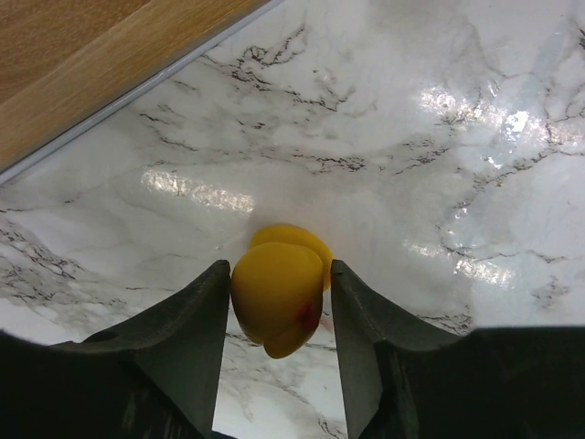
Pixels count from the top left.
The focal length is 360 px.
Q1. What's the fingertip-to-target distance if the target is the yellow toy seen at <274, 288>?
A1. ~2.5 cm

